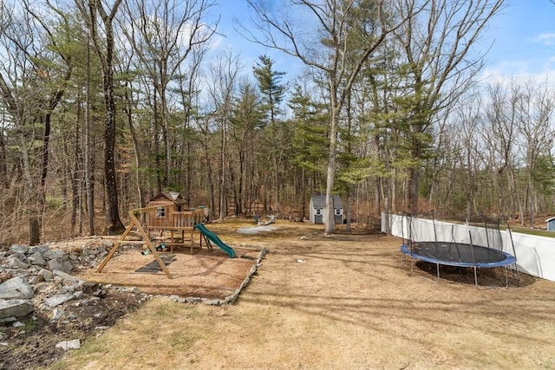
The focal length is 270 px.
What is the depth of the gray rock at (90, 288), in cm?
427.3
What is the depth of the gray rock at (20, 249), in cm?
537.9
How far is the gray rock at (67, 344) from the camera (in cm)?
302.3
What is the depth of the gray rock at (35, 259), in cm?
521.1
